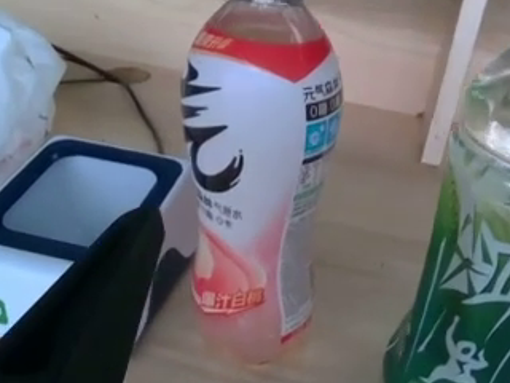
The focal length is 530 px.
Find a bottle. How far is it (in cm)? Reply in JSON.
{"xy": [262, 82], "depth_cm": 18.9}
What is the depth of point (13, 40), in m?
0.44
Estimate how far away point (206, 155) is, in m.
0.21
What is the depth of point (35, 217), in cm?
27.7
